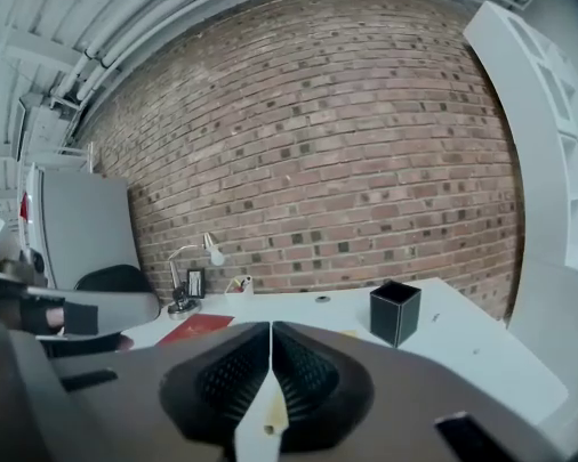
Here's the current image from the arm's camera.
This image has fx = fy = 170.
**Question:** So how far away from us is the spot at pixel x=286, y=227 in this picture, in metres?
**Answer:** ~0.694 metres.

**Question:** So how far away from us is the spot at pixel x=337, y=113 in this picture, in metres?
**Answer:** ~0.610 metres.

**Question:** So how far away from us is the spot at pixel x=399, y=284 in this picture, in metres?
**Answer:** ~0.379 metres.

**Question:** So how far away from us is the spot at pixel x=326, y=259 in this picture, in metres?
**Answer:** ~0.681 metres.

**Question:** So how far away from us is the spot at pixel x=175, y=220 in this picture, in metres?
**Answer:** ~0.789 metres.

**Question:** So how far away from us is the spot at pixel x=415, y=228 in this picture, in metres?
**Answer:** ~0.607 metres.

